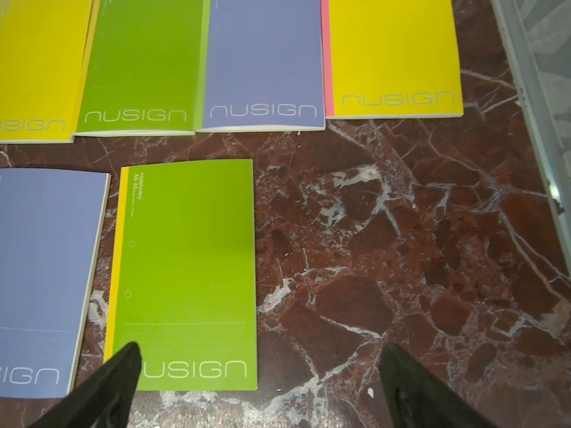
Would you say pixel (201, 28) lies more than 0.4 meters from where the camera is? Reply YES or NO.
NO
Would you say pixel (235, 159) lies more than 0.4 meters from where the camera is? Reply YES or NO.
NO
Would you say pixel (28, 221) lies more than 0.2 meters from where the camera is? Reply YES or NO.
YES
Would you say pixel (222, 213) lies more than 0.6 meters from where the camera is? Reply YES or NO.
NO
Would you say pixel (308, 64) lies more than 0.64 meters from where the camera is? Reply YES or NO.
NO
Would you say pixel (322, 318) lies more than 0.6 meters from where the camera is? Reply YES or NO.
NO
